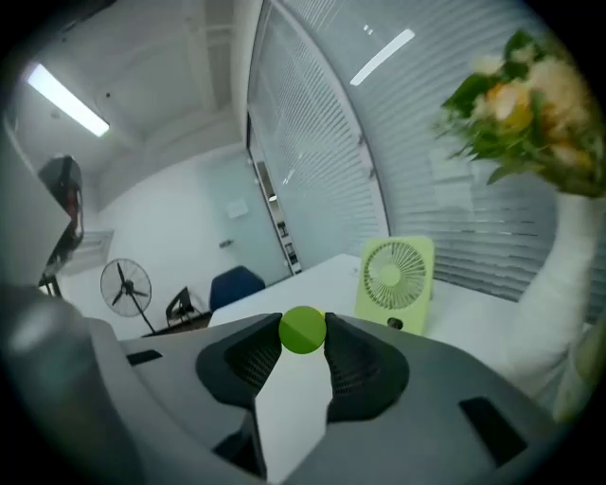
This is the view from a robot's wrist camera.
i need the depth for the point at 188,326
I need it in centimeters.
175.2
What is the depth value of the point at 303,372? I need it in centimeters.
19.6
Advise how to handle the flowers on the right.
Gently, without crushing the petals
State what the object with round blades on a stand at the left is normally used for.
Moving air to cool a room
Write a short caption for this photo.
Gripper holding a green round object in an office
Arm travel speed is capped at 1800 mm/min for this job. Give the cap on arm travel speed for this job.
1800 mm/min
